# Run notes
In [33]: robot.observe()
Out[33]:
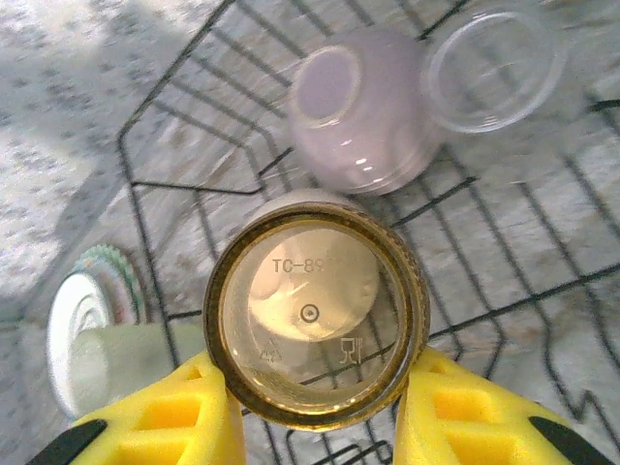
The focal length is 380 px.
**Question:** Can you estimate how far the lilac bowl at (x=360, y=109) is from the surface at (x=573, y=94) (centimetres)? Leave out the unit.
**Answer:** 13.1

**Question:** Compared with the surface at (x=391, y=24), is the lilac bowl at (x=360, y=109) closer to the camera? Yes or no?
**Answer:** yes

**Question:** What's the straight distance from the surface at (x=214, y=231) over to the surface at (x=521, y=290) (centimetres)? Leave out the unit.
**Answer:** 30.2

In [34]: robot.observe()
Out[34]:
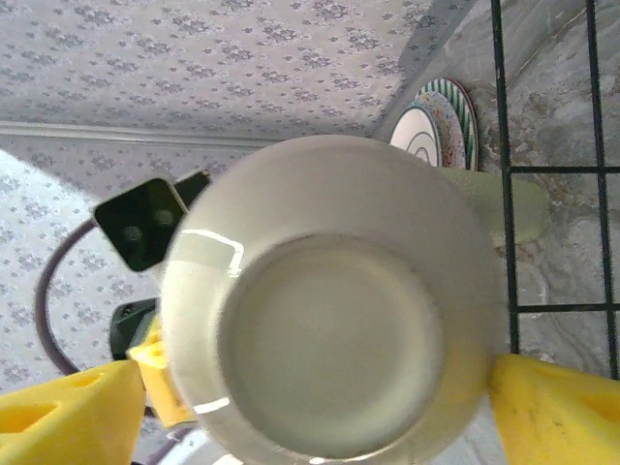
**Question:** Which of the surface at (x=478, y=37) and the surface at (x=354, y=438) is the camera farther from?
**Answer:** surface at (x=478, y=37)

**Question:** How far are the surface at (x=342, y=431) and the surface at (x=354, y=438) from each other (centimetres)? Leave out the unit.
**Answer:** 0.3

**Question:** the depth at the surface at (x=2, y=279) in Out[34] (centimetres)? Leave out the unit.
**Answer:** 80.2

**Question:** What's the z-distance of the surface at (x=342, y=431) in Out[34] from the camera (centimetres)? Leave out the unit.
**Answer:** 8.1

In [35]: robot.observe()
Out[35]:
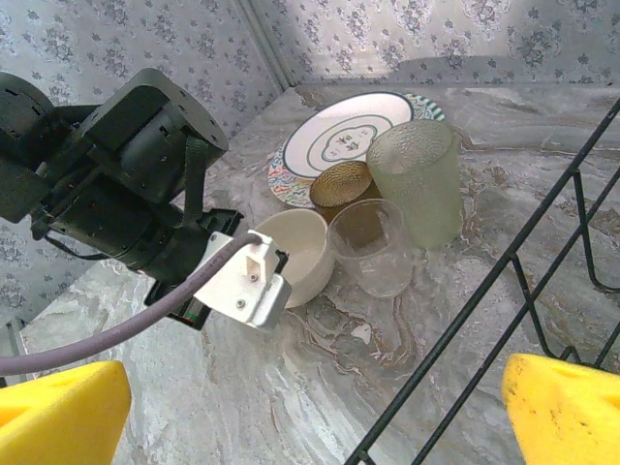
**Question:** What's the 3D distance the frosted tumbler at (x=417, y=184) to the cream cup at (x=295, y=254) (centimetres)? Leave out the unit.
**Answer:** 19.2

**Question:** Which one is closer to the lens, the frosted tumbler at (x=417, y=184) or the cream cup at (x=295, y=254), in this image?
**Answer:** frosted tumbler

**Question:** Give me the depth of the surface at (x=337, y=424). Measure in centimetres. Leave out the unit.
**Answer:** 31.4

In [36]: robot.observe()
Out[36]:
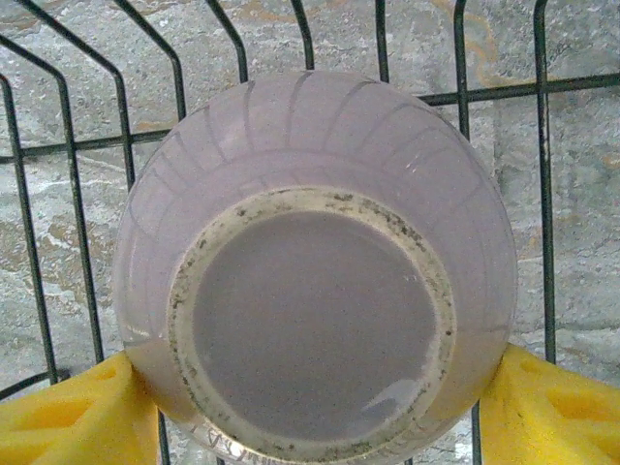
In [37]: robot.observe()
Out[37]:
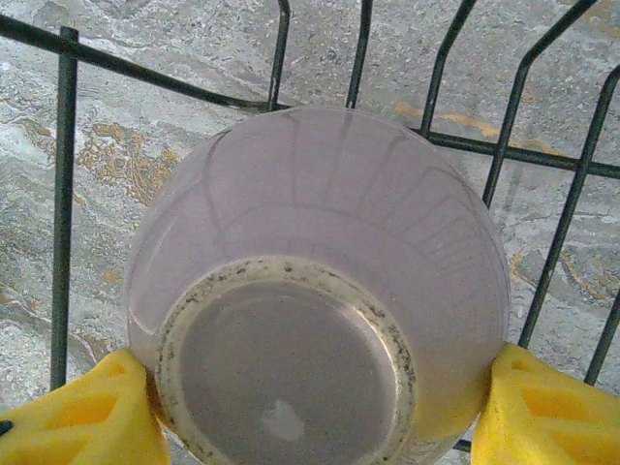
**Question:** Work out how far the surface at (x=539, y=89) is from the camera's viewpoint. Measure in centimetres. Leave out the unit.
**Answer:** 13.6

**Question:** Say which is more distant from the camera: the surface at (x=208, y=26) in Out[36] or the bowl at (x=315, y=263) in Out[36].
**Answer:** surface at (x=208, y=26) in Out[36]

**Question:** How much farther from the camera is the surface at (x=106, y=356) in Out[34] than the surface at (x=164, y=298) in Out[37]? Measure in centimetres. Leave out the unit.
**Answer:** 73.2

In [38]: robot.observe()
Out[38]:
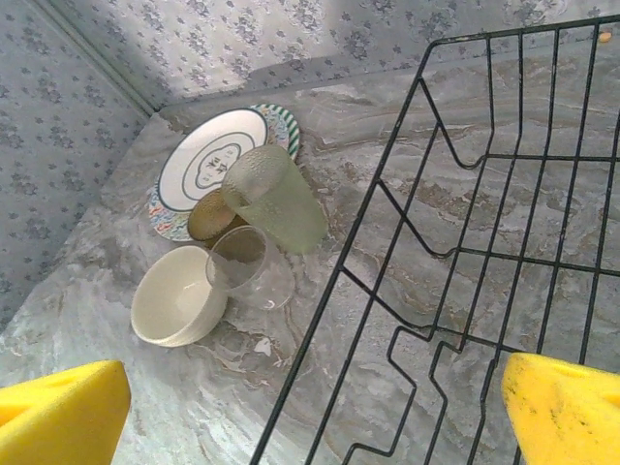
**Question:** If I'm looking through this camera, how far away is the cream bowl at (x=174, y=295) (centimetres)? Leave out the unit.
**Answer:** 46.6

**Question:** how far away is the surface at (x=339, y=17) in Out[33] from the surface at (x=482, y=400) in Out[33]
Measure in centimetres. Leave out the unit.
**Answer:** 34.7

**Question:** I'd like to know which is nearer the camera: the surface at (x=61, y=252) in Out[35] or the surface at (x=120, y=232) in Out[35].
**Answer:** surface at (x=120, y=232) in Out[35]

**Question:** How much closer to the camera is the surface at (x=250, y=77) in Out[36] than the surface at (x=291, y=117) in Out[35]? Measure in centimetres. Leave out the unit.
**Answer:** 58.7

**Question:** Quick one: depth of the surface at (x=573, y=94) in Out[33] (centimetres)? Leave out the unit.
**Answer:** 22.6

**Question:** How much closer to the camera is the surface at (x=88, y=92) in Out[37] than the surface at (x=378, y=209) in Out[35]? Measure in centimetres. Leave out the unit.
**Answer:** 21.0

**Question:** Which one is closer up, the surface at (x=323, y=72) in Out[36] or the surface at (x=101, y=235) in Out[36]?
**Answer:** surface at (x=323, y=72) in Out[36]

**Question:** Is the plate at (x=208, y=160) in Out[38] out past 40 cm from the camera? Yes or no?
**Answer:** yes

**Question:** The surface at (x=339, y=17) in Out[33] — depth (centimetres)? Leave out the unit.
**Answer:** 33.4

